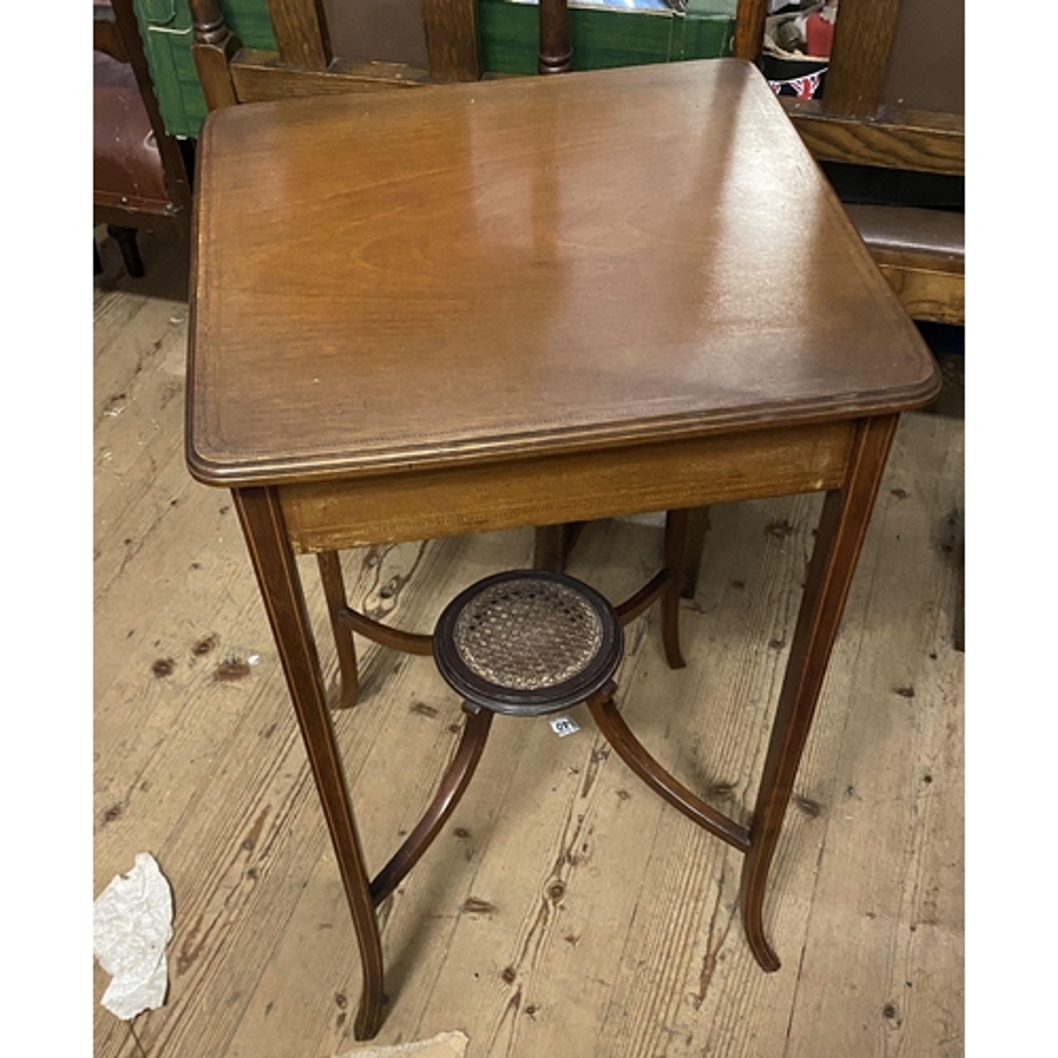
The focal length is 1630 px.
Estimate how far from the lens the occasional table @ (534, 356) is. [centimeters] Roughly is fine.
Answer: The camera is 112 centimeters from the occasional table @ (534, 356).
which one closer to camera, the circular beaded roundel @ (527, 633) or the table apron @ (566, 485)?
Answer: The table apron sits closer.
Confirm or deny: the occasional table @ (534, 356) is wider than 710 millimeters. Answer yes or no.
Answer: No.
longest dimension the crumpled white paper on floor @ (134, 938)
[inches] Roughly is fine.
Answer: Best guess, 6 inches.
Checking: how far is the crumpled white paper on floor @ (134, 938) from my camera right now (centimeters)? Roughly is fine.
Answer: 157 centimeters from the camera.
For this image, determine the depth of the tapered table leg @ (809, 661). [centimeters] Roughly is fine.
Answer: 128 centimeters from the camera.
